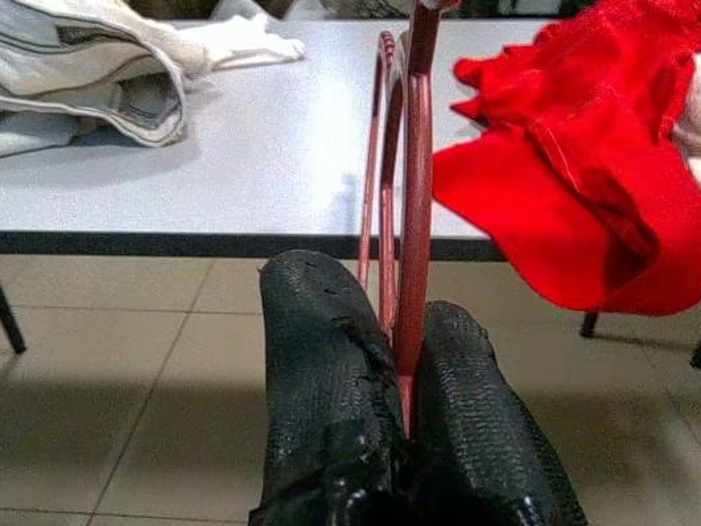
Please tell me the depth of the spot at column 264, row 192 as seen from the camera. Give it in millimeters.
About 337 mm.
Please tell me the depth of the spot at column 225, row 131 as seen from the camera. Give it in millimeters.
About 425 mm.
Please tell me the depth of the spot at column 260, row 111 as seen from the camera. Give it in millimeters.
About 467 mm.
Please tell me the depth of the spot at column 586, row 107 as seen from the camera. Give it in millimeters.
About 351 mm.
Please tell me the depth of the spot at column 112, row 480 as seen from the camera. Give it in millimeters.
About 952 mm.
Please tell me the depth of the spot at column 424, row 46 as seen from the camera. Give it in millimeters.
About 72 mm.
